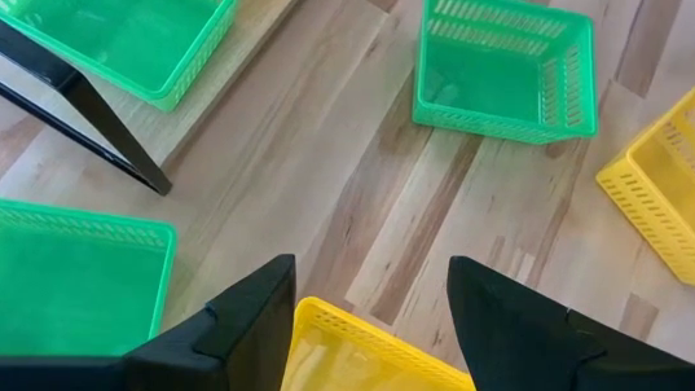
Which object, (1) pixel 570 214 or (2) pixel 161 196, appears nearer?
(2) pixel 161 196

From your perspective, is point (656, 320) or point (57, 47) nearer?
point (57, 47)

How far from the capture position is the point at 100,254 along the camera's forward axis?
0.992 feet

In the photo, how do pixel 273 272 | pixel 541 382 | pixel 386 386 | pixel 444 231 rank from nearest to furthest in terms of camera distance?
pixel 541 382 → pixel 273 272 → pixel 386 386 → pixel 444 231

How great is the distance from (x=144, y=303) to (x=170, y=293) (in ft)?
0.062

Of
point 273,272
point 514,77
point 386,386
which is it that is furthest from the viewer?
point 514,77

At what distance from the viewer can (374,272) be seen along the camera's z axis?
338 mm

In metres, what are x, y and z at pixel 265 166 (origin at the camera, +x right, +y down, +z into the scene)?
(-0.066, -0.024, 0.341)

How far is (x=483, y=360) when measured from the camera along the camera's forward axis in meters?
0.087

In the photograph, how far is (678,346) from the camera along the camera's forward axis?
0.371 metres

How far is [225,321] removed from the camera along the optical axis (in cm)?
6.8

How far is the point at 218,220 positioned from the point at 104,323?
4.21 inches

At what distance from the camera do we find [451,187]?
366mm

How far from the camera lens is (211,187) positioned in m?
0.330

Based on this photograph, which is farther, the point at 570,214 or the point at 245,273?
the point at 570,214

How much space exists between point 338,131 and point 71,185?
21.1 cm

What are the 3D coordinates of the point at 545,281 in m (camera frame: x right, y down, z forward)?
(0.172, 0.075, 0.362)

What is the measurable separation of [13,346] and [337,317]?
224 millimetres

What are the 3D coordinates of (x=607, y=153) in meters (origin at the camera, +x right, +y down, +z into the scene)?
(0.250, -0.040, 0.403)

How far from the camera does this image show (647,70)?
43.5 cm

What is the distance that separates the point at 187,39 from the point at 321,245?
18.4 centimetres

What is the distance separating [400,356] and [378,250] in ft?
0.278

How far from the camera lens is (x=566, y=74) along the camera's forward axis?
37.5 cm
